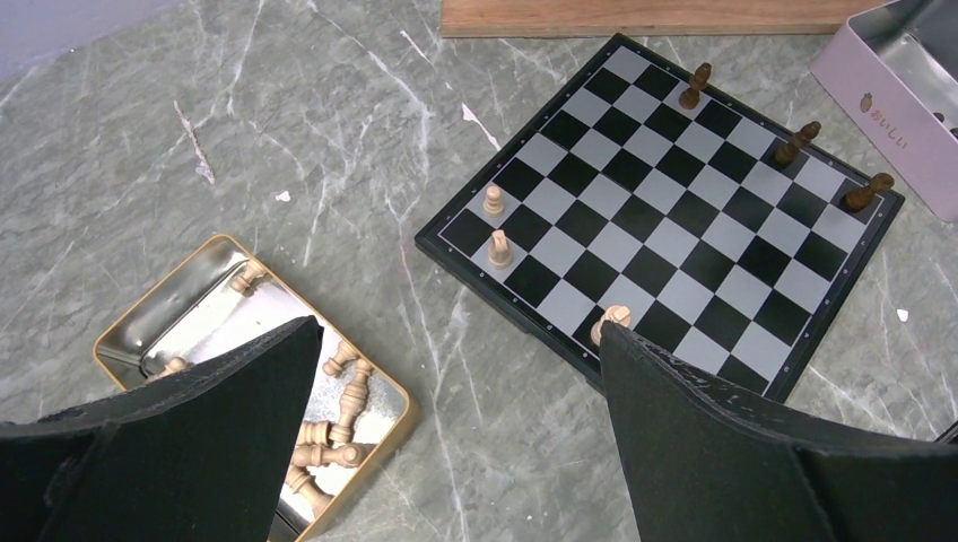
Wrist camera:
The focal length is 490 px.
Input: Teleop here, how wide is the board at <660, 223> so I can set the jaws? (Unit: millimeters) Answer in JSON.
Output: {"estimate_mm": 281}
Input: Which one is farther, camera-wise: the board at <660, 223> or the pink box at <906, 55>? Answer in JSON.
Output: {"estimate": "pink box"}
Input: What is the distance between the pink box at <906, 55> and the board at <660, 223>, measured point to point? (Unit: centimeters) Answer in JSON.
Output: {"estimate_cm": 32.8}
